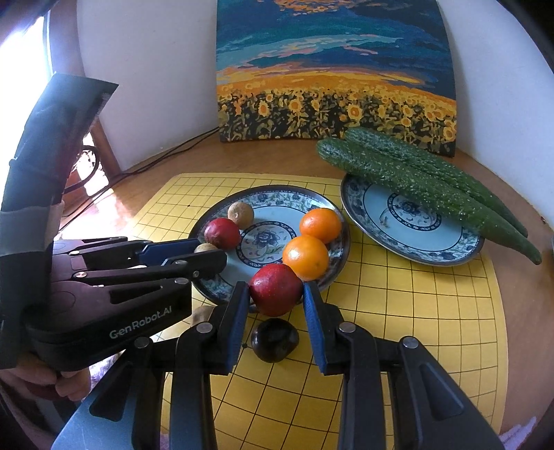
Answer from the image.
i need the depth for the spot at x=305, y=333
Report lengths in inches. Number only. 5.3
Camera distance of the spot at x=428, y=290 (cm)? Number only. 13.8
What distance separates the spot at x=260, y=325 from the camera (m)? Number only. 0.122
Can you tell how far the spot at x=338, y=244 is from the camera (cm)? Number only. 17.1
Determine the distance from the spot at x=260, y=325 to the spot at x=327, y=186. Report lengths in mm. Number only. 186
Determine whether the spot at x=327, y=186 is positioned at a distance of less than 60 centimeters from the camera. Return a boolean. True
